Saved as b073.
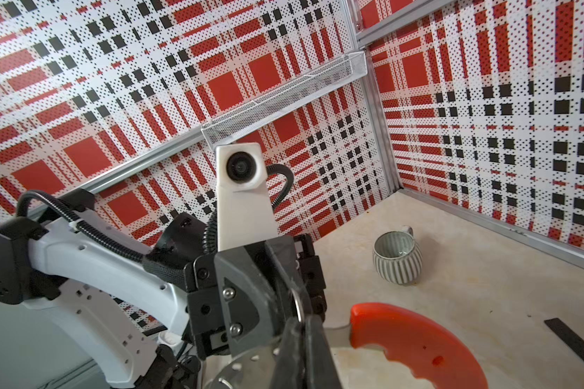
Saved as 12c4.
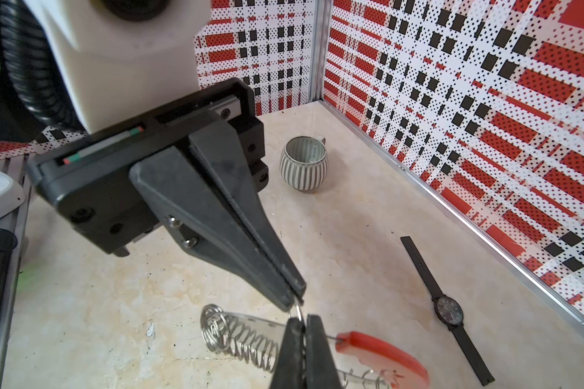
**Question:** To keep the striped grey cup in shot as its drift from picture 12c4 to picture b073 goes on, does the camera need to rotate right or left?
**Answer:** right

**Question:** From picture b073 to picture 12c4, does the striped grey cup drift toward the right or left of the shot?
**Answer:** left

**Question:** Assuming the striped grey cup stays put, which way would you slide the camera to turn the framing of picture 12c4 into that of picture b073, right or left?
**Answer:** left

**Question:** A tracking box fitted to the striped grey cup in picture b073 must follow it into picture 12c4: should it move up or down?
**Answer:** up

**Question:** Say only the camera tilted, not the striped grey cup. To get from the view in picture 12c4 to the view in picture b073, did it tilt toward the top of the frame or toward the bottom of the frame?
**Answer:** toward the top of the frame

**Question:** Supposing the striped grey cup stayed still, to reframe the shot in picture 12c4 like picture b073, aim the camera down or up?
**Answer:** up

